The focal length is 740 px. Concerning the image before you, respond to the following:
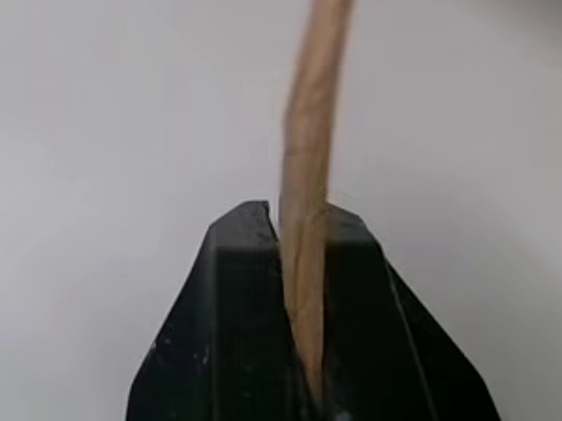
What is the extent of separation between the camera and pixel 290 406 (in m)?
0.062

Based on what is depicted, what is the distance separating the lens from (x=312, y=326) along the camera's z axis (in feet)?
0.218

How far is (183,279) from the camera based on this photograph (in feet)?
0.290

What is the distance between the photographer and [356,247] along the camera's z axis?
73mm
